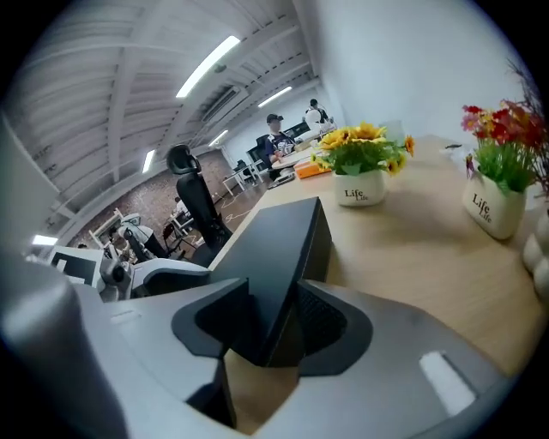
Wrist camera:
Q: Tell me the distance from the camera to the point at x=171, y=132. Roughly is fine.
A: 267 centimeters
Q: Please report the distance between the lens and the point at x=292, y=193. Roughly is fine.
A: 52 centimeters
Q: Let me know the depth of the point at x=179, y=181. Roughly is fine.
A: 56 centimeters
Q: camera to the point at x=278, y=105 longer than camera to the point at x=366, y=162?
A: yes
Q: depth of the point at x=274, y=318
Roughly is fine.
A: 8 centimeters
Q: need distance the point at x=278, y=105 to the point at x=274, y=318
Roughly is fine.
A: 547 centimeters
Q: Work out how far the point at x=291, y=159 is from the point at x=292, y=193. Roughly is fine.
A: 88 centimeters
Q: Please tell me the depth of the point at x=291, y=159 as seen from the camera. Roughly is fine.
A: 125 centimeters
